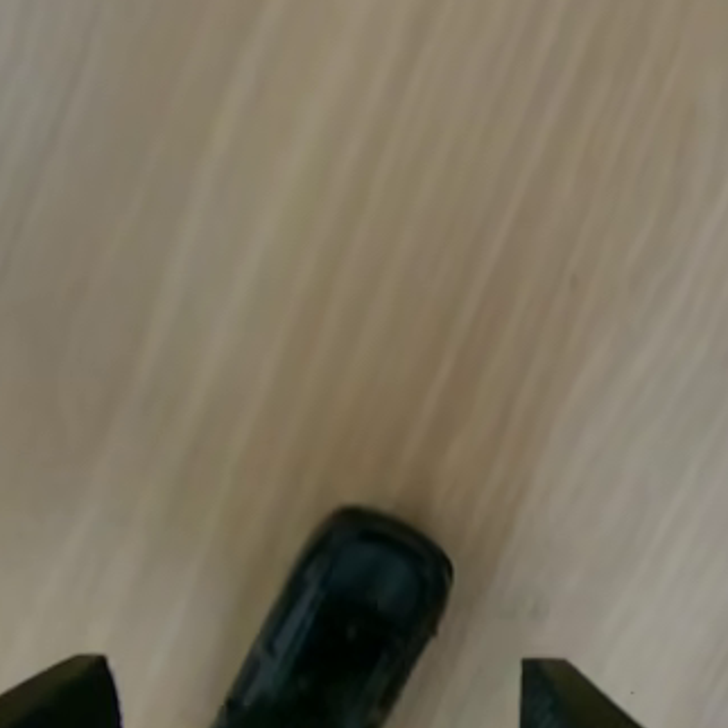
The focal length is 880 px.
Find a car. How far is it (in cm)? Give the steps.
Position in the image: (351, 622)
Endpoints: (253, 643), (384, 713)
Size in pixels = sqrt((384 - 253)^2 + (713 - 643)^2) = 149 px
Actual size ≈ 2.7 cm
Distance = focal length * actual size / size in pixels = 880 * 2.7 / 149 = 15.9 cm
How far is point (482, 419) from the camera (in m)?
0.167
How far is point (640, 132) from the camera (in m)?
0.159
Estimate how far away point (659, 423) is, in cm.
16.7
